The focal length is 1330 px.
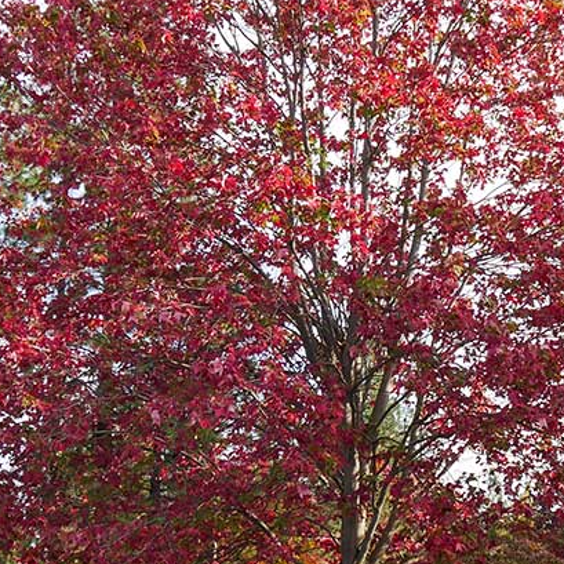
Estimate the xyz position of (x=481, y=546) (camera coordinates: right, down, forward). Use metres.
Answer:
(2.86, 3.79, 18.95)

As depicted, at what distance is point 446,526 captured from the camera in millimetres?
18469

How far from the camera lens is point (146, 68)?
59.2 ft

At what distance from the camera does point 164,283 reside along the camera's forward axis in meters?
17.1

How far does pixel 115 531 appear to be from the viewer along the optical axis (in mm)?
17035

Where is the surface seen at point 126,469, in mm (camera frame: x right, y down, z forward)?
(-2101, 2537, 18235)

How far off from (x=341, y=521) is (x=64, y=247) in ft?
19.6

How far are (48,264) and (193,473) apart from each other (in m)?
3.37

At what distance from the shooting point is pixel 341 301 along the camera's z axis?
17.8 metres

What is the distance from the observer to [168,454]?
1875 cm

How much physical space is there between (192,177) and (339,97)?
7.61 ft

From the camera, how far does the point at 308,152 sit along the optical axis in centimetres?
1788

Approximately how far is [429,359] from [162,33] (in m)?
5.50

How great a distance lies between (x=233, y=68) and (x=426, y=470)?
6091 mm

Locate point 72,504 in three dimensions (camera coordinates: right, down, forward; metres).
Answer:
(-2.81, 2.98, 18.18)

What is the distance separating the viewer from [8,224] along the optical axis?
20.8m

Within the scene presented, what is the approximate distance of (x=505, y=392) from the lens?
53.7ft

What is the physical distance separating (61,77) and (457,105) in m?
5.58
